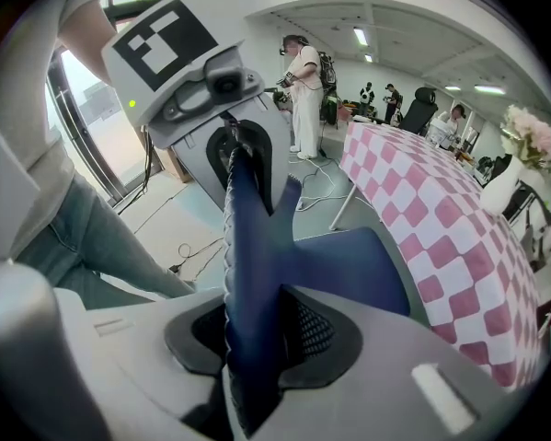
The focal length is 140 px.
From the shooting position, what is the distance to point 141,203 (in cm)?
132.9

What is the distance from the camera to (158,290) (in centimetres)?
46.4

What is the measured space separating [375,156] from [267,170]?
0.549 meters

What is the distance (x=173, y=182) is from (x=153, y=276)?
157.8cm

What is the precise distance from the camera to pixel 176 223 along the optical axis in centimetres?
111.8

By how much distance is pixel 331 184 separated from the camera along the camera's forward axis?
1431 millimetres

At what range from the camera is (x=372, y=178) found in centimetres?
49.6

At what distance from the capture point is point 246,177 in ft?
0.409

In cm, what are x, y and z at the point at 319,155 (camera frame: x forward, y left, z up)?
(188.8, -65.5, 95.4)

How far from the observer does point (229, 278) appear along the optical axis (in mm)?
80

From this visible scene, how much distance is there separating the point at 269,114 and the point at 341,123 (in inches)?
183.38

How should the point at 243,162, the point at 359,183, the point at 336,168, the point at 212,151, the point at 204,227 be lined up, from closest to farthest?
1. the point at 212,151
2. the point at 243,162
3. the point at 359,183
4. the point at 204,227
5. the point at 336,168

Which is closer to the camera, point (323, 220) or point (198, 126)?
point (198, 126)

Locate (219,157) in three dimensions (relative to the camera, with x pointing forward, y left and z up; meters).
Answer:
(0.116, 0.051, 0.058)

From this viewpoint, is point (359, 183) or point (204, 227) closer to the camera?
point (359, 183)

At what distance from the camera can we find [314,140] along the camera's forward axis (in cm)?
168.0

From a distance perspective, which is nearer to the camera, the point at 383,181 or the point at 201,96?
the point at 201,96

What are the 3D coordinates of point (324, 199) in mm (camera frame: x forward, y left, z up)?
(1283, -466, 201)

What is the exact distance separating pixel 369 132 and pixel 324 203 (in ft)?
2.715

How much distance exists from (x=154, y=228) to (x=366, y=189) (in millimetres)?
1690

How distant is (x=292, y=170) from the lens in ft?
5.263

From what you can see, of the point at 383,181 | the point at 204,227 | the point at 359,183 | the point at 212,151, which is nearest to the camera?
the point at 212,151

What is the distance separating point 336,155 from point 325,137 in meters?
0.835
